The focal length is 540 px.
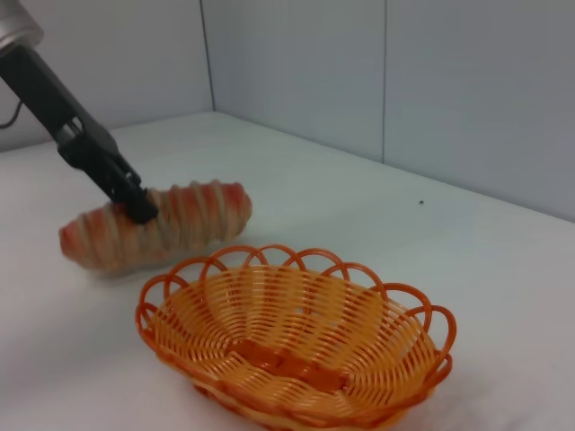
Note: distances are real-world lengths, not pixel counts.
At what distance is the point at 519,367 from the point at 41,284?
0.347 meters

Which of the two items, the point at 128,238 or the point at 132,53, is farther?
the point at 132,53

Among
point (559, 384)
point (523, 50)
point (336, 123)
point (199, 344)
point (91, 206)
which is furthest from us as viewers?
point (336, 123)

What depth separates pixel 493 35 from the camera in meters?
0.488

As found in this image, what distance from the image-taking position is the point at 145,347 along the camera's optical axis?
1.136 ft

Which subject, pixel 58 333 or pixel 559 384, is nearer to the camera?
pixel 559 384

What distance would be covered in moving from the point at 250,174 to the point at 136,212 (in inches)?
9.84

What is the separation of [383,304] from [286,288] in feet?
0.225

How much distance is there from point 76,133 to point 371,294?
0.222 metres

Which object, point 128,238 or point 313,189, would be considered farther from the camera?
point 313,189

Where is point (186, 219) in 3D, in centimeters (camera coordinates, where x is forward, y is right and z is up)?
(41.9, -8.3, -0.2)

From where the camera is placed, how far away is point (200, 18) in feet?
3.010

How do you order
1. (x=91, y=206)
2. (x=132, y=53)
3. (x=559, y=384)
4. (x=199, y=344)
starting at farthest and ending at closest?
(x=132, y=53) → (x=91, y=206) → (x=199, y=344) → (x=559, y=384)

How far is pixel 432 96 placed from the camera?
0.564m

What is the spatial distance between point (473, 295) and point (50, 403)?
10.70 inches

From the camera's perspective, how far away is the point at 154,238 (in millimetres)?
409

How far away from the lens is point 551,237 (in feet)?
1.470

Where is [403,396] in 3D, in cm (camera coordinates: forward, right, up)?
(27.1, 5.5, -8.9)

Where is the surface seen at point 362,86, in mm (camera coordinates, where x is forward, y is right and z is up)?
(645, 82, 154)

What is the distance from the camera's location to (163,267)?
44.3 cm

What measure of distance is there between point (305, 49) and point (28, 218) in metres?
0.395

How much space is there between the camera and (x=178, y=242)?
419mm

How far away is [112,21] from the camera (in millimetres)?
834
